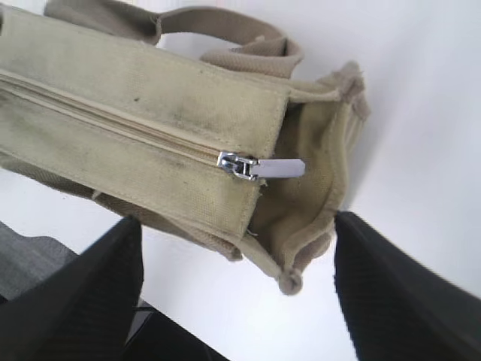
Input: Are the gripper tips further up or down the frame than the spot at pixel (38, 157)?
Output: down
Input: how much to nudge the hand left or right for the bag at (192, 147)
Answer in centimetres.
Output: left: 2.2
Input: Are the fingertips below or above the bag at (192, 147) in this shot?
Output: below
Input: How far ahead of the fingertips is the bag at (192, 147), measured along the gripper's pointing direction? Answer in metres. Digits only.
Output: 0.081
